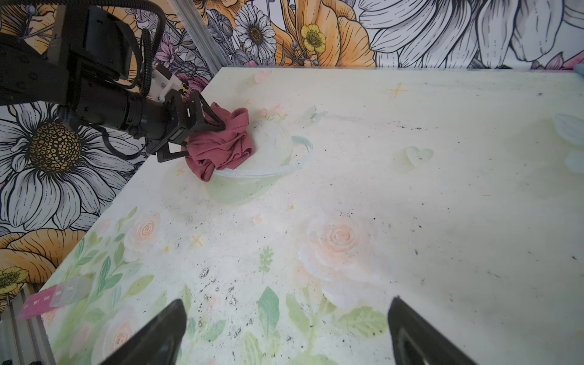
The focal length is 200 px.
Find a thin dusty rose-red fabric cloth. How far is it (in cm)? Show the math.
Position in the image: (217, 150)
Endpoints: (198, 176), (246, 108)
Span in pixels = sqrt((246 - 198)^2 + (176 - 108)^2) = 83 px
Real span ≈ 15.6 cm
Depth = focal length * real span / span in pixels = 200 * 15.6 / 83 = 37.6 cm
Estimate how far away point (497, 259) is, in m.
0.212
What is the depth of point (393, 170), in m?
0.294
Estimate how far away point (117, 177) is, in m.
0.549
